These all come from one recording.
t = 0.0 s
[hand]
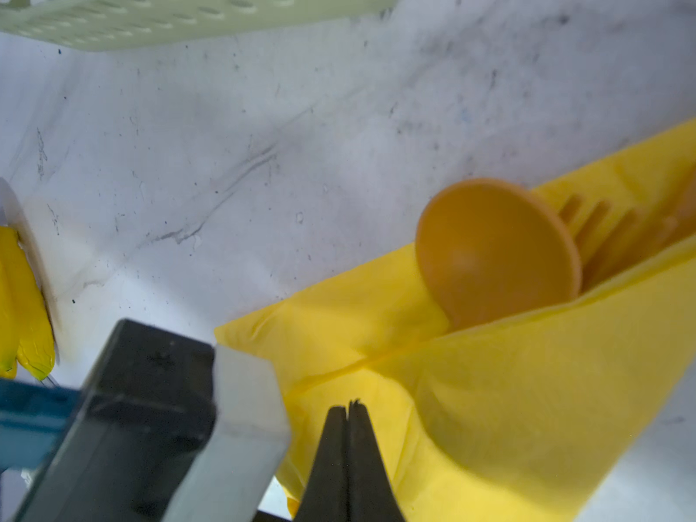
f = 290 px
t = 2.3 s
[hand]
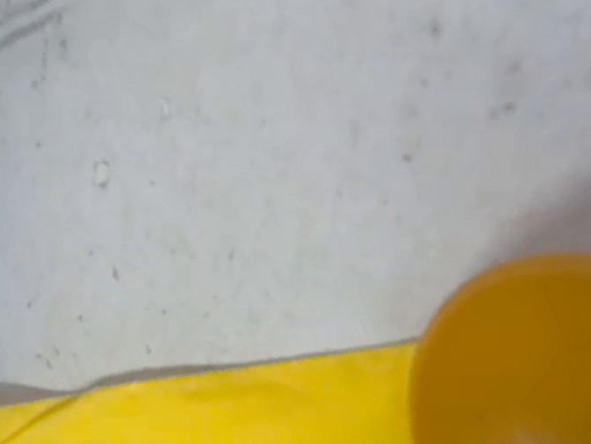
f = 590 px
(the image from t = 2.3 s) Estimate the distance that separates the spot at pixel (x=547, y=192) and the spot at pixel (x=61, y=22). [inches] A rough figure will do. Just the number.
3

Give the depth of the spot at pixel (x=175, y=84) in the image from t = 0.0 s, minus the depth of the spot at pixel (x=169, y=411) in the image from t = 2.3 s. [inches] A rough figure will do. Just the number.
2

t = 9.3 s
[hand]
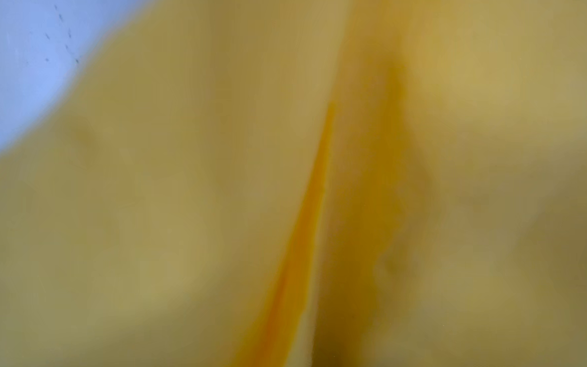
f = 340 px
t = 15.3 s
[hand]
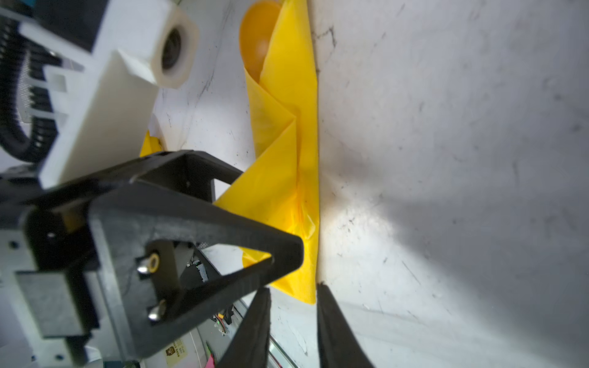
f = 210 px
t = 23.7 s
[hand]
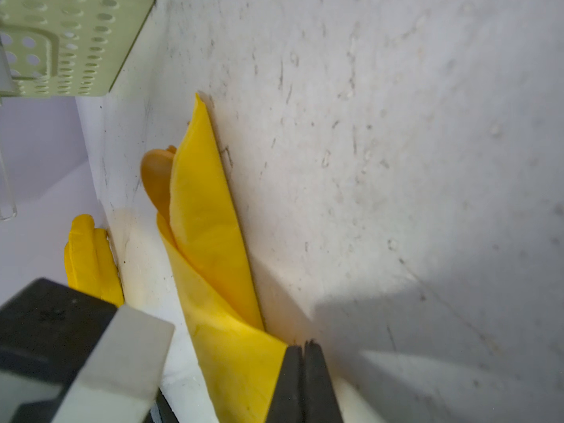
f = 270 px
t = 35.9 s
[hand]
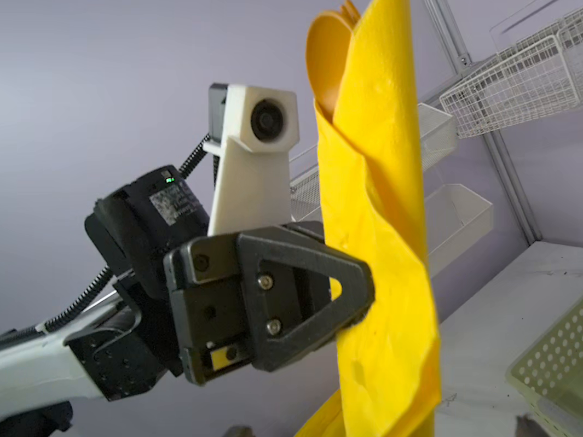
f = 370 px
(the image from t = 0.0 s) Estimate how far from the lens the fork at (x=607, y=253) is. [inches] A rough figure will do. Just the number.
3

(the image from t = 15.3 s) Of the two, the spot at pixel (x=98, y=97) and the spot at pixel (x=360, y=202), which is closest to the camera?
spot at pixel (x=98, y=97)

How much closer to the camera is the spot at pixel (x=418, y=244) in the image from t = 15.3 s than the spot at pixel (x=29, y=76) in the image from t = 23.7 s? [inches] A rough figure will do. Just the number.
5

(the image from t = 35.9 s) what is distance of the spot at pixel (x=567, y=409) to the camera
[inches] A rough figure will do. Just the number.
16

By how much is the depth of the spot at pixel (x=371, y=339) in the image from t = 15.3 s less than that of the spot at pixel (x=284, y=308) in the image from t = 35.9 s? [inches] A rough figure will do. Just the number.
2

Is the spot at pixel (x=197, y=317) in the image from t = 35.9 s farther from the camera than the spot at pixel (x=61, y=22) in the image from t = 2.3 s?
yes

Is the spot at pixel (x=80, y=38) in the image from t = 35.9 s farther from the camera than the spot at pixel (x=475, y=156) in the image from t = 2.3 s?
yes

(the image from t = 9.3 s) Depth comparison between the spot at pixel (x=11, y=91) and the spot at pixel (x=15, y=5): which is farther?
spot at pixel (x=11, y=91)

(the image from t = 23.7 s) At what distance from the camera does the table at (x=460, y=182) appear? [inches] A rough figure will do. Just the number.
2

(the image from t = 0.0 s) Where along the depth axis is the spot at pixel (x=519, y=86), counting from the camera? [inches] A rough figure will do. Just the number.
3

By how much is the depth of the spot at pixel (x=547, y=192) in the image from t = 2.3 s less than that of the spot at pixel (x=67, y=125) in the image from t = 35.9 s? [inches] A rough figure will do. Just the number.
24

